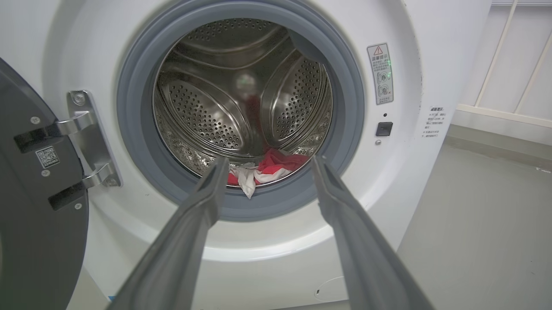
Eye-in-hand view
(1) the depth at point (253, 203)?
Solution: 0.389 m.
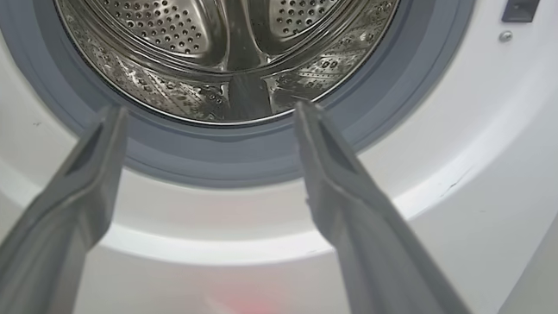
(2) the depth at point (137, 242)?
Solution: 0.415 m.
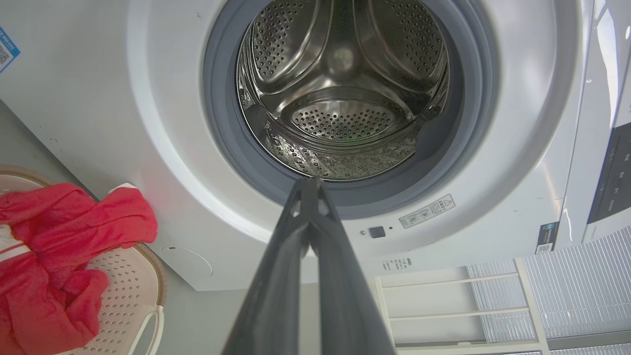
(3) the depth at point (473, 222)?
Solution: 0.342 m.
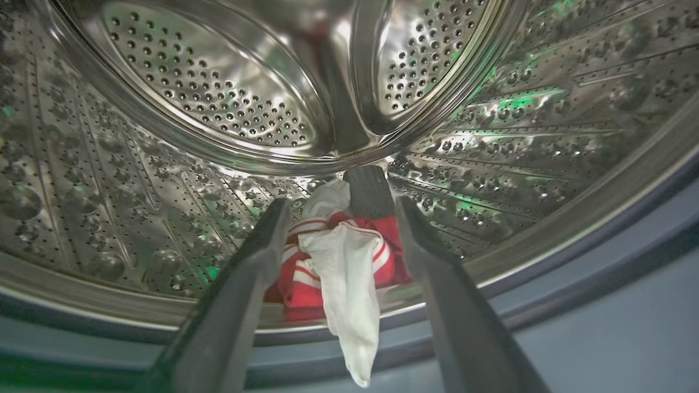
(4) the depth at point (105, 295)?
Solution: 0.133 m.
